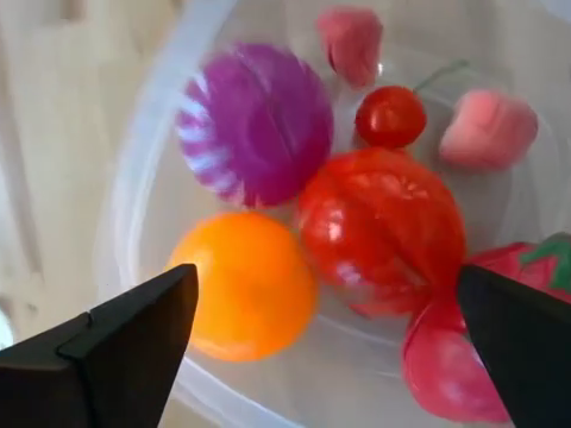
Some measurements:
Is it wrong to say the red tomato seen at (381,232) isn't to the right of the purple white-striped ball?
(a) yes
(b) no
a
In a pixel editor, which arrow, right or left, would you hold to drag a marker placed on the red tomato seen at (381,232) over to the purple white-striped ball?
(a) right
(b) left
b
